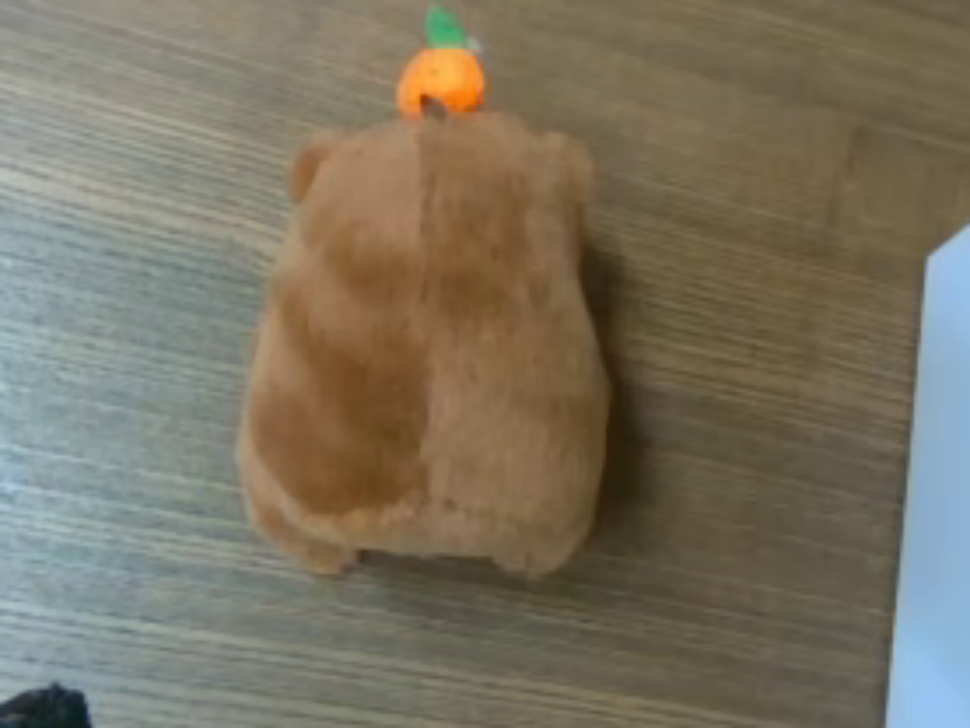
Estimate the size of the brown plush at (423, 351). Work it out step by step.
Real size: about 9.1 cm
Opposite edges: (423, 120), (423, 551)
Apparent size = 551 - 120 = 431 px
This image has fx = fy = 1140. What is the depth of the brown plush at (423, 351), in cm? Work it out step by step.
Distance = focal length * real size / apparent size = 1140 * 9.1 / 431 = 24.1 cm
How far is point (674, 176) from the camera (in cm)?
34.0
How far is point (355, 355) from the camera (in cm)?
21.9
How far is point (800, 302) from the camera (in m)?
0.336
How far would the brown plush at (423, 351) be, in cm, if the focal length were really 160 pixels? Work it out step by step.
Distance = focal length * real size / apparent size = 160 * 9.1 / 431 = 3.4 cm
